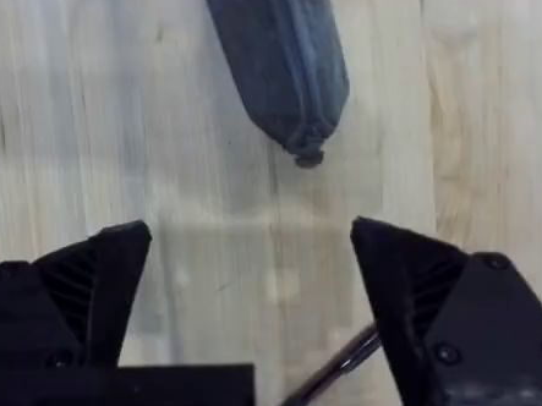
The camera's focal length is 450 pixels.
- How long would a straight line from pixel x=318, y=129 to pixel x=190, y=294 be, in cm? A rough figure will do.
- Around 16 cm
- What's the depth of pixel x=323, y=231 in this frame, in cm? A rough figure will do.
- Around 37 cm
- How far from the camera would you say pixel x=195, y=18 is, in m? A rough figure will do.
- Around 0.34 m
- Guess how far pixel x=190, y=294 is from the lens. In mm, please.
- Around 354 mm
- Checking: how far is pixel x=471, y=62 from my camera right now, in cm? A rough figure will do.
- Around 37 cm
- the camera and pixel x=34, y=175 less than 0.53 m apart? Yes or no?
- Yes
